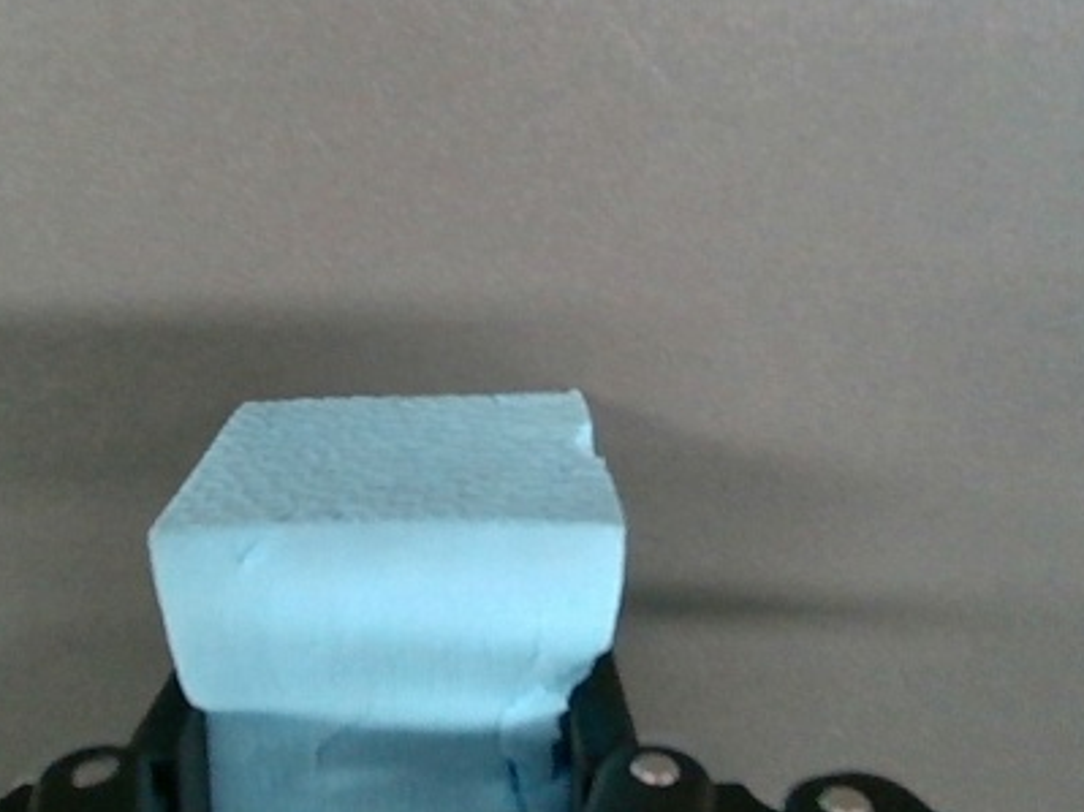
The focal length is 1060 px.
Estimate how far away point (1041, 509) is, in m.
0.183
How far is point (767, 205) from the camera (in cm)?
17.6
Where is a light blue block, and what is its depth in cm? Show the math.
Location: (389, 571)
Edges: (189, 690), (577, 680)
Apparent span = sqrt((577 - 189)**2 + (690 - 680)**2) = 388 px
Real span ~ 4.8 cm
Depth = focal length * real span / apparent span = 1060 * 4.8 / 388 = 13.1 cm
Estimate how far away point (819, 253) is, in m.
0.177
